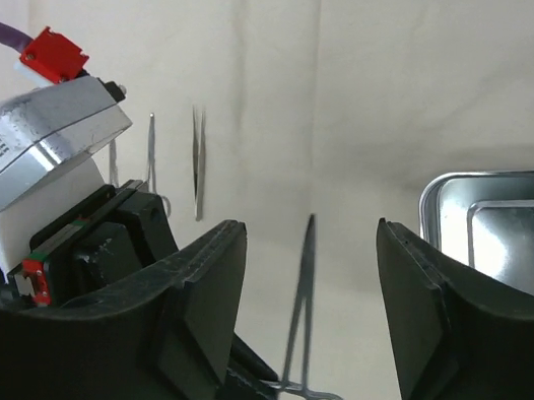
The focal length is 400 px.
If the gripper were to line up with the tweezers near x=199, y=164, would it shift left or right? Left.
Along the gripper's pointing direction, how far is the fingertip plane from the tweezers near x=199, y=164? About 21.8 centimetres.
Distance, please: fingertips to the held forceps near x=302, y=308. About 30.1 centimetres.
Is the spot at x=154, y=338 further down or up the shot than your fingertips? Down.
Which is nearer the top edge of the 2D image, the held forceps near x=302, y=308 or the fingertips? The fingertips.
